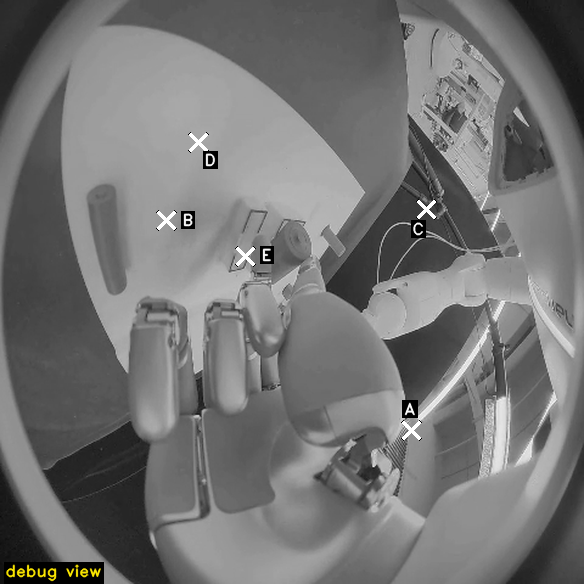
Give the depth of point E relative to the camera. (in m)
0.149 metres
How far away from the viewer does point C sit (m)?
0.500 metres
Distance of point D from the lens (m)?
0.067 metres
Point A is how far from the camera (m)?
1.335 metres
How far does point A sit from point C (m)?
1.998 metres
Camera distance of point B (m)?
0.082 metres
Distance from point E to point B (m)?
0.077 metres
